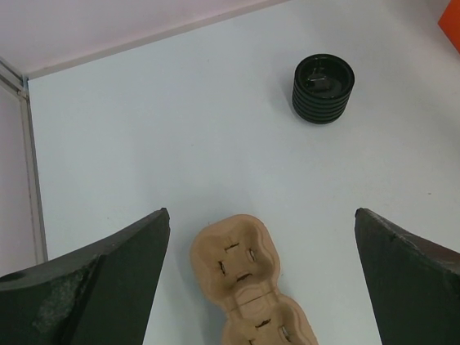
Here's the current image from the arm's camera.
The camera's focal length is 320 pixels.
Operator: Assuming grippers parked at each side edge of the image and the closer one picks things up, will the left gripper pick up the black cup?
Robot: no
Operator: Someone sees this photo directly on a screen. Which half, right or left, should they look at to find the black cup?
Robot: right
